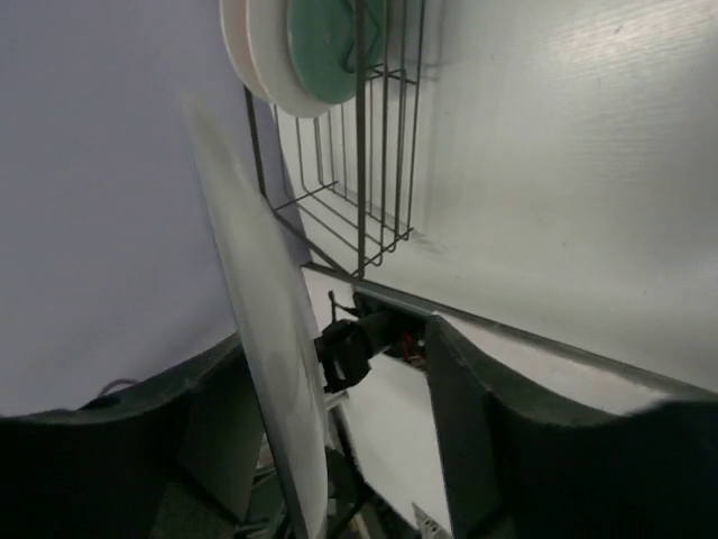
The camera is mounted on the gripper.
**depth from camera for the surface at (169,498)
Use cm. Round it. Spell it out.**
Seven centimetres

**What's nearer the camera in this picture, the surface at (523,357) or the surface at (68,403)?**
The surface at (523,357)

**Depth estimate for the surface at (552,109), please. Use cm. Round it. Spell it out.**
Thirty-six centimetres

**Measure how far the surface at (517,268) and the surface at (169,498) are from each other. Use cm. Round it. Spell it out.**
Forty-three centimetres

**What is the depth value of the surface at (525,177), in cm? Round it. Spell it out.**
Forty-one centimetres

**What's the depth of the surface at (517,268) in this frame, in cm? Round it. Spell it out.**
Forty-six centimetres

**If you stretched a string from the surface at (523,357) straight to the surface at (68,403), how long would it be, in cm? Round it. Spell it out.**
Seventy-three centimetres

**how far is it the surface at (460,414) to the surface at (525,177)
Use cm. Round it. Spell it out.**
Thirty-six centimetres

